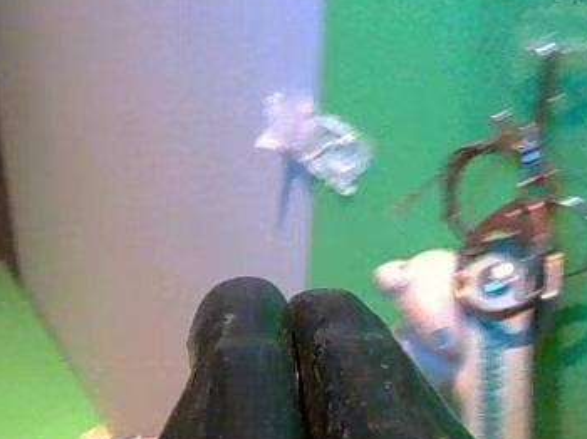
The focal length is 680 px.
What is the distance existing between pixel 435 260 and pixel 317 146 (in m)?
0.09

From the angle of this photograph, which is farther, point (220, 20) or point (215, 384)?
point (220, 20)

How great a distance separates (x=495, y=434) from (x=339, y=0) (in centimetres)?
15.5

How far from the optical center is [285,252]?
0.30 metres

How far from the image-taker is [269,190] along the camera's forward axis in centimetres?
31.3

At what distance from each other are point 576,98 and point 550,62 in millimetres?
11

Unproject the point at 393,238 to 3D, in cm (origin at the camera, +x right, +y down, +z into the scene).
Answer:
(3.3, 0.7, 23.2)

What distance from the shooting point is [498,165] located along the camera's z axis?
186mm

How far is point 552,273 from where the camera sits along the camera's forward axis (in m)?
0.17

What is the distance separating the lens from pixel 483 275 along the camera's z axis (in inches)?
6.95

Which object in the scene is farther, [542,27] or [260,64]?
[260,64]

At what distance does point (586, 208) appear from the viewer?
0.557 feet

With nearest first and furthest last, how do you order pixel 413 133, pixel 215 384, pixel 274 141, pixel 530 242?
pixel 215 384 → pixel 530 242 → pixel 413 133 → pixel 274 141

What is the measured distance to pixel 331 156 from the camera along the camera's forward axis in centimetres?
26.1

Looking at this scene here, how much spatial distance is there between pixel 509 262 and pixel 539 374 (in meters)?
0.04

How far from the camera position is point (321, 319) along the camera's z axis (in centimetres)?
8.3

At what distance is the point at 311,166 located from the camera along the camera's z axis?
0.901ft

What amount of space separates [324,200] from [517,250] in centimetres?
10.6

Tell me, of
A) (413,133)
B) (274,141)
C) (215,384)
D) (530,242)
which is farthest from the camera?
(274,141)

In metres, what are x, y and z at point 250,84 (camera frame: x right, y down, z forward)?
(-0.020, -0.061, 0.314)

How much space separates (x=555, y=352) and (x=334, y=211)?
0.10 meters

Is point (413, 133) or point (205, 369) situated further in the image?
point (413, 133)

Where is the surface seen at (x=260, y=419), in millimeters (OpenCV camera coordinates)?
(-3, 19, 64)
